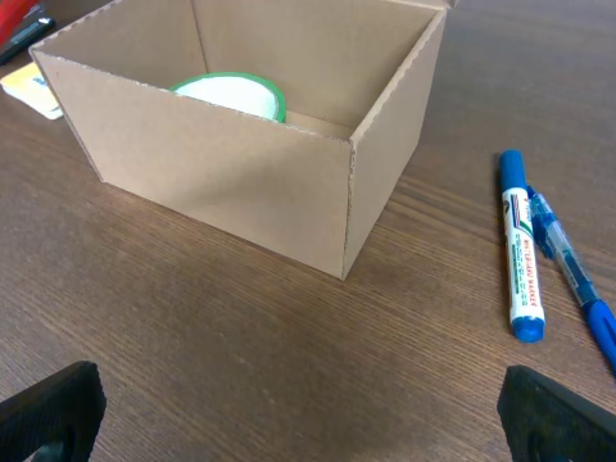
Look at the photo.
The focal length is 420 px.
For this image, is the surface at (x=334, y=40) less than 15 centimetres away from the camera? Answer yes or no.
no

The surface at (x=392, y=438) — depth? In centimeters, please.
19.3

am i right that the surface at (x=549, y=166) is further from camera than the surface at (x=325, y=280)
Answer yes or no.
yes

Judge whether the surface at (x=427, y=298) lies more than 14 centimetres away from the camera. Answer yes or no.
yes

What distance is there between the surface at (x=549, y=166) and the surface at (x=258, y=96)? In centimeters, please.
21.4

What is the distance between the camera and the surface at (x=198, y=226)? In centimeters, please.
27.4

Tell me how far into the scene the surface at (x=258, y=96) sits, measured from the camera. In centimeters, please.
28.5

